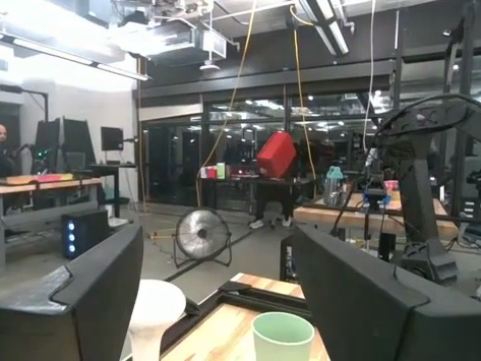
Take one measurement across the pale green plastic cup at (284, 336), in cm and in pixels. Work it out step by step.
Actual size: about 7.8 cm
Opposite edges: (253, 336), (313, 336)
Size in pixels = 313 - 253 = 60 px
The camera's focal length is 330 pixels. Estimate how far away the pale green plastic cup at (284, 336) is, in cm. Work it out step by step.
Distance from the camera = focal length * actual size / size in pixels = 330 * 7.8 / 60 = 42.9 cm
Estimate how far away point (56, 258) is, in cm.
353.8
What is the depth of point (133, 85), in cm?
573.1
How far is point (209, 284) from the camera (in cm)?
291.2
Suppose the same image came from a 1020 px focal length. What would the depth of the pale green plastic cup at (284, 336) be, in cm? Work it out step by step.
Distance from the camera = focal length * actual size / size in pixels = 1020 * 7.8 / 60 = 132.6 cm
